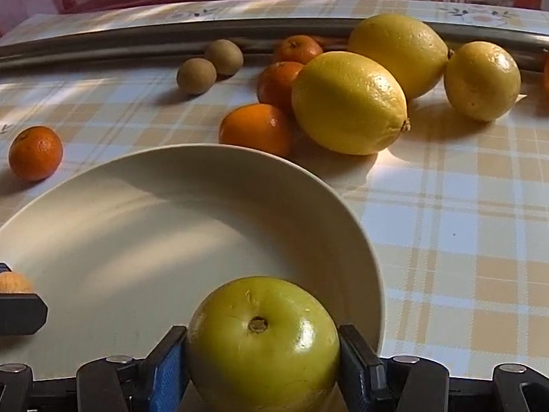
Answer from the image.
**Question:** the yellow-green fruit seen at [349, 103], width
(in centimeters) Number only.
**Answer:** 5.9

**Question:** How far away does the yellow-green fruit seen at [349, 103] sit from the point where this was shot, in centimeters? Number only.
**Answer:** 23.0

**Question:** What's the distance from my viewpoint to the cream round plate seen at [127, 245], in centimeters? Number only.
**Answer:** 23.6

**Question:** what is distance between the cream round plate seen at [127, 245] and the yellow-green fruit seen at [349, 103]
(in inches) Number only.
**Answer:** 5.1

